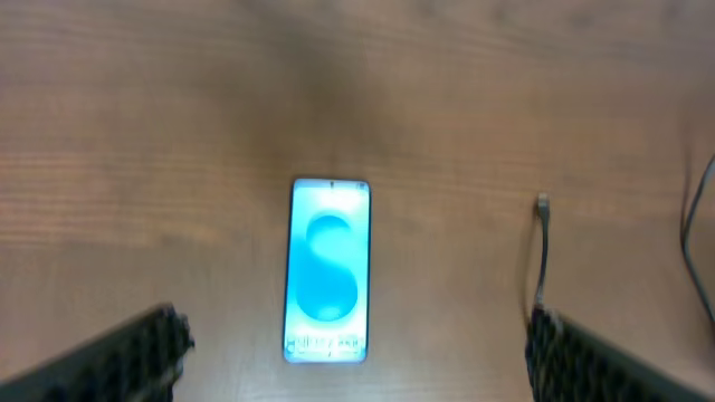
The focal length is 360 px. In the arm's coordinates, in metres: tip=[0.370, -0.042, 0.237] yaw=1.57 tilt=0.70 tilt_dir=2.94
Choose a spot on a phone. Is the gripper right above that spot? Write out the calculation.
Phone: at (329, 236)
Spot straight below the gripper: (314, 299)
Offset right in the image ≈ 0.011 m
Offset up in the image ≈ 0.056 m
Image right, in the arm's axes = (cos(yaw), sin(yaw)) = (cos(1.57), sin(1.57)) = (0.001, 1.000)
Image up, in the arm's axes = (-sin(yaw), cos(yaw)) = (-1.000, 0.001)
Move = offset right × image right + offset up × image up = 0.011 × (0.001, 1.000) + 0.056 × (-1.000, 0.001) = (-0.056, 0.011) m
Target = tip + move = (0.370, -0.042) + (-0.056, 0.011) = (0.314, -0.031) m
Distance to move = √((-0.056)² + 0.011²) = 0.057 m
Lined up (within 0.02 m)? 0.057 ≥ 0.02, so no
